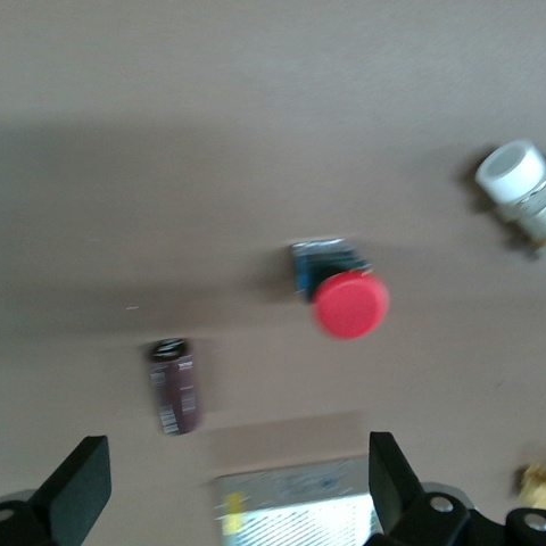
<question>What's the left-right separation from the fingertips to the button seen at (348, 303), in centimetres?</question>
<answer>right 5.3 centimetres</answer>
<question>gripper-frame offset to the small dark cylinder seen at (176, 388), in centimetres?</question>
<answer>left 5.4 centimetres / down 2.7 centimetres / forward 13.9 centimetres</answer>
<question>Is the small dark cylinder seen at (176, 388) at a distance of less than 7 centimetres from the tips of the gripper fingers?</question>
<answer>no</answer>
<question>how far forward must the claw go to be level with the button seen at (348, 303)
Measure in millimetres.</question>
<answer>81 millimetres</answer>
